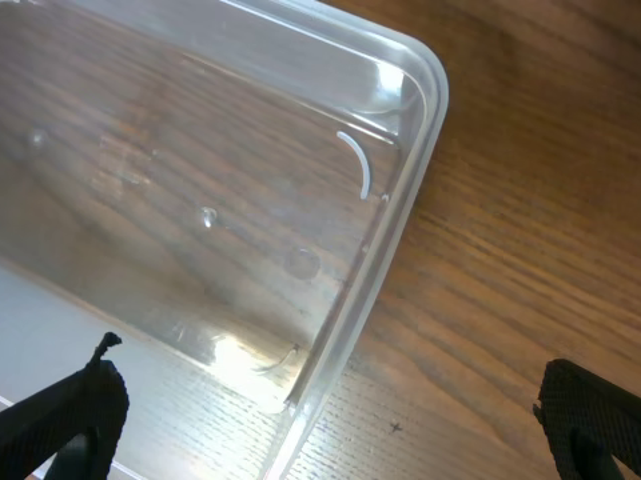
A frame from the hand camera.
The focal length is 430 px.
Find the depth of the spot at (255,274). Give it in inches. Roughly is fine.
~10 in.
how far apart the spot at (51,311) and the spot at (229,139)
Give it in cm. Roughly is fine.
~15 cm.
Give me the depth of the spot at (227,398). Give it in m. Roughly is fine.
~0.25 m.
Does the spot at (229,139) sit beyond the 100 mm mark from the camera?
Yes.
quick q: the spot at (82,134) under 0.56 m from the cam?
Yes.
